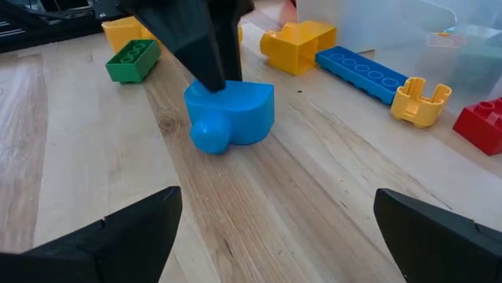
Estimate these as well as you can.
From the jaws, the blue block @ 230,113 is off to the left as seen in the photo.
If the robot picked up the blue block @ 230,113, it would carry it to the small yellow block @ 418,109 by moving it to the right in the frame.
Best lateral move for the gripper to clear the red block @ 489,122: left.
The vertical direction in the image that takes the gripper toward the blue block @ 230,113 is up.
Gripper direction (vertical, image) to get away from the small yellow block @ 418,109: down.
